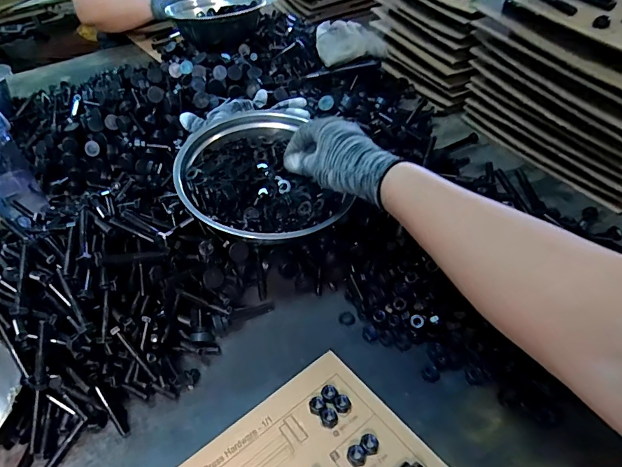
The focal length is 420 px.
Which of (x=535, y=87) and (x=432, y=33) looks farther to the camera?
(x=432, y=33)

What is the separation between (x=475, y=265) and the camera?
0.338m

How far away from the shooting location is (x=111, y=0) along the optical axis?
114.1cm

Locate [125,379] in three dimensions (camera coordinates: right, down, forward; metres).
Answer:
(-0.198, 0.155, 0.425)

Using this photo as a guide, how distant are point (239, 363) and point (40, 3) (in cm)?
224.1

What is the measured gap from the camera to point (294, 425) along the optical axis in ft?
1.361

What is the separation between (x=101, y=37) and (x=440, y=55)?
1147mm

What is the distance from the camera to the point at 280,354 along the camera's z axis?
469 mm

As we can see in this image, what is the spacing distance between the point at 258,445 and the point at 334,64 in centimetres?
67.8

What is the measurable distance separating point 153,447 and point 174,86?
578 mm

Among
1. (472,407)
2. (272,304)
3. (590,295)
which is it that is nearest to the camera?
(590,295)

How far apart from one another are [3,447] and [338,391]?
0.360 m

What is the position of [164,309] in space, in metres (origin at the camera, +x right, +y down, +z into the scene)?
(-0.165, 0.085, 0.453)

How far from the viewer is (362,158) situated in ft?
1.340

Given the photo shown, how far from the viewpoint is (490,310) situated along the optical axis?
339 mm

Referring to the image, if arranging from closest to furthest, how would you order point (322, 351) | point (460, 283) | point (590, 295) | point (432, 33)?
point (590, 295) → point (460, 283) → point (322, 351) → point (432, 33)

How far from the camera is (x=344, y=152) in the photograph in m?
0.419

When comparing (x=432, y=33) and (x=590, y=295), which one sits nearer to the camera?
(x=590, y=295)

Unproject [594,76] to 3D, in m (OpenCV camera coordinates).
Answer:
(0.324, -0.181, 0.531)

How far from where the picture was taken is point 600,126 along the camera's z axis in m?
0.558

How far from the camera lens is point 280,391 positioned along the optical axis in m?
0.441

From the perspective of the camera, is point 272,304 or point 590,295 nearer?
point 590,295

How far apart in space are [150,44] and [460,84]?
0.895 meters
